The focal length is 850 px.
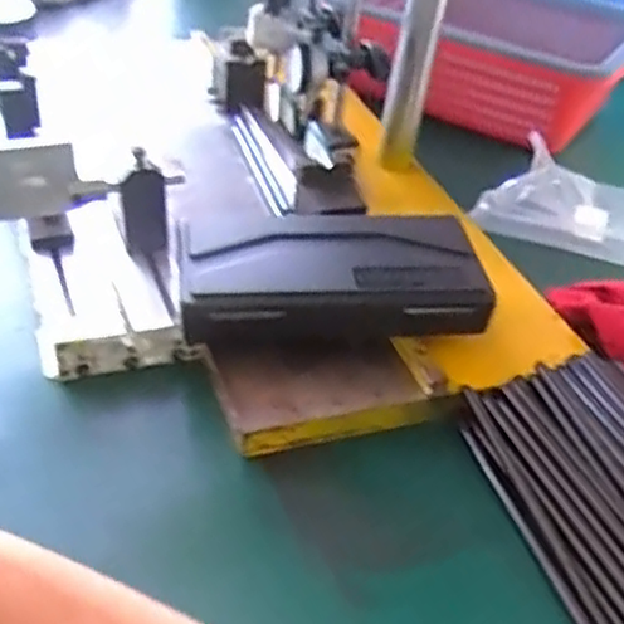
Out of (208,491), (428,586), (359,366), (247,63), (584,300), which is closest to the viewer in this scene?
(428,586)

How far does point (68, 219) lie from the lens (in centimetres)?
57.8

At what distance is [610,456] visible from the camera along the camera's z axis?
476mm

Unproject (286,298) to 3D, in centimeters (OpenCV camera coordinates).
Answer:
(-1.5, -0.8, 51.3)

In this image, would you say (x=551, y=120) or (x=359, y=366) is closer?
(x=359, y=366)

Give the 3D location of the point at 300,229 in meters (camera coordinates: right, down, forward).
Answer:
(-0.008, -0.056, 0.584)

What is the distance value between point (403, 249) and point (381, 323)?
6.5 centimetres

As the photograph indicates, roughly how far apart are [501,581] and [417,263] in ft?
0.71

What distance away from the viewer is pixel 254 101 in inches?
31.66

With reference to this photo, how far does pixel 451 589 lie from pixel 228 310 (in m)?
0.20

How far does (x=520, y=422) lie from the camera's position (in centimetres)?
50.4

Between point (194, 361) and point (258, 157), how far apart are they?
26.4cm

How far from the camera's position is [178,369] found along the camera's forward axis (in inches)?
21.68

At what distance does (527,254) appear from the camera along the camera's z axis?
28.19 inches

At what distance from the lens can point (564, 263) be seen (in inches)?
27.90

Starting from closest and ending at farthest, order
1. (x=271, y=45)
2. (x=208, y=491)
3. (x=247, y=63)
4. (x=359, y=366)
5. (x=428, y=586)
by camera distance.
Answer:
(x=428, y=586), (x=208, y=491), (x=359, y=366), (x=271, y=45), (x=247, y=63)

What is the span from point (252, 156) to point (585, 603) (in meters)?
0.47

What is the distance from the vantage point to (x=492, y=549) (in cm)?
44.7

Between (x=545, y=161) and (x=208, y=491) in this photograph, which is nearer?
(x=208, y=491)

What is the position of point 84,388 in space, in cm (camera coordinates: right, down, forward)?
(-14.0, 4.7, 52.9)

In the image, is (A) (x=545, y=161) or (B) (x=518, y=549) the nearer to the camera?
(B) (x=518, y=549)

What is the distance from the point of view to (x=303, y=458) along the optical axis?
0.50 metres

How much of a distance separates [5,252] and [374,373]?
0.28 meters
